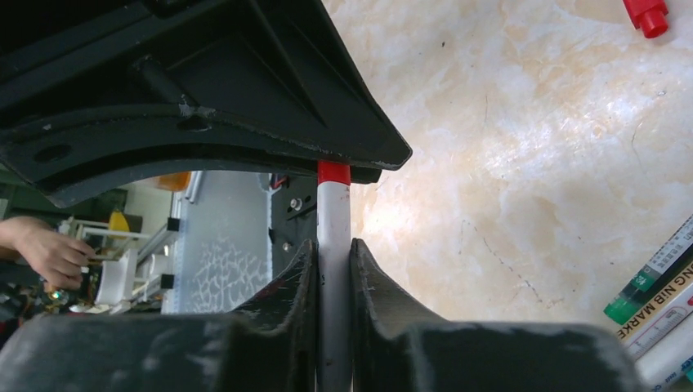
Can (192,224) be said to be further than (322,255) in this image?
Yes

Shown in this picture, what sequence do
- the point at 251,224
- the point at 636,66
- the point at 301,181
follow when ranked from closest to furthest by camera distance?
the point at 636,66
the point at 301,181
the point at 251,224

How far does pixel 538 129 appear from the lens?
210 millimetres

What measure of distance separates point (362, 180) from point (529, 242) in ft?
0.376

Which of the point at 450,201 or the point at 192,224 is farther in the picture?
the point at 192,224

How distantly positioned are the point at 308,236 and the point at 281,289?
27.9 centimetres

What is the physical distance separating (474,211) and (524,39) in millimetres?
115

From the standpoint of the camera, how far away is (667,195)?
6.24 inches

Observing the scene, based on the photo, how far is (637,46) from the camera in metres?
0.178

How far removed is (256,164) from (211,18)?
0.051m

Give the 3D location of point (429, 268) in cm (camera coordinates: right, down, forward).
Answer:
(5.9, 5.0, 25.2)

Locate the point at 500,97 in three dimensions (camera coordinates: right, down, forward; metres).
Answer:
(0.102, -0.067, 0.233)

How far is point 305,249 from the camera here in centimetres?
12.7

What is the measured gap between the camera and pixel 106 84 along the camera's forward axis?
3.50 inches

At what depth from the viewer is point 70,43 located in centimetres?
7.9

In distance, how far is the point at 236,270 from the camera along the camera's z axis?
1.599ft

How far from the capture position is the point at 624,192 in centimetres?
17.1

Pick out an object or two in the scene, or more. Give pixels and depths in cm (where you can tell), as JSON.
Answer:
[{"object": "white barrel", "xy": [333, 216], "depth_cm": 12.8}, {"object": "loose red cap", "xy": [646, 15]}]
